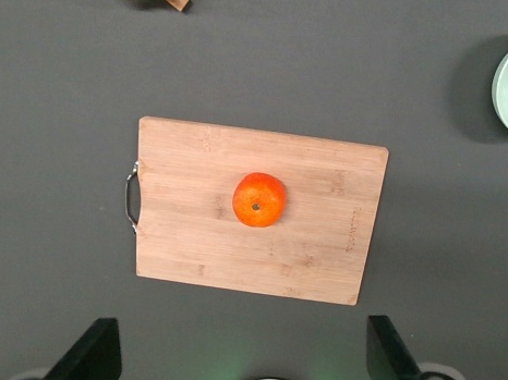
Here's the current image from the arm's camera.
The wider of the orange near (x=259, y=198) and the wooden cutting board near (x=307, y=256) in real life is the wooden cutting board.
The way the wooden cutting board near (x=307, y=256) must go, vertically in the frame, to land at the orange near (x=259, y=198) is up.
